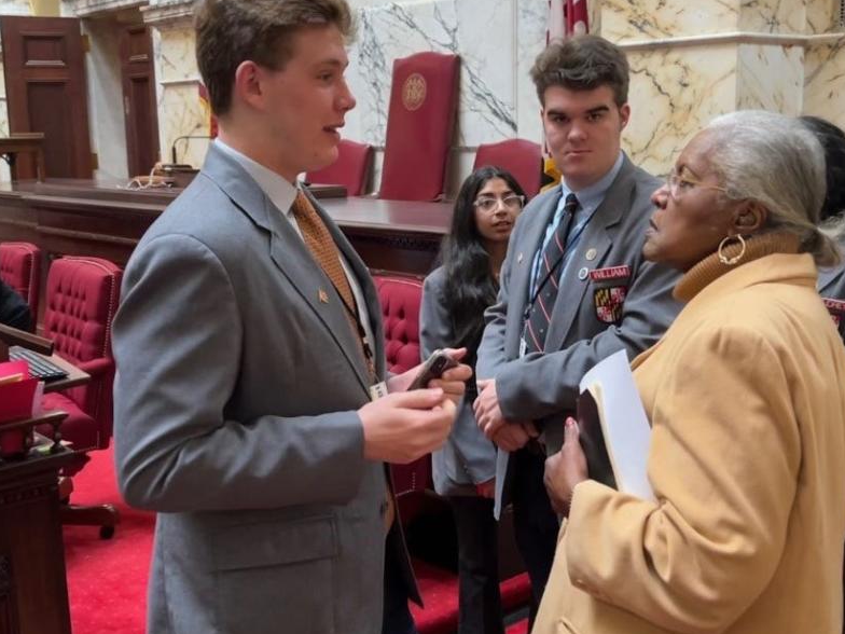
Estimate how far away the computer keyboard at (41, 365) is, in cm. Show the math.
Edge pixels: (12, 346), (61, 379)
Real size ≈ 17.1 cm
Apparent size = √((61 − 12)² + (379 − 346)²) = 59 px
Focal length ≈ 1030 px
Depth = focal length × real size ÷ apparent size = 1030 × 17.1 ÷ 59 = 298.5 cm
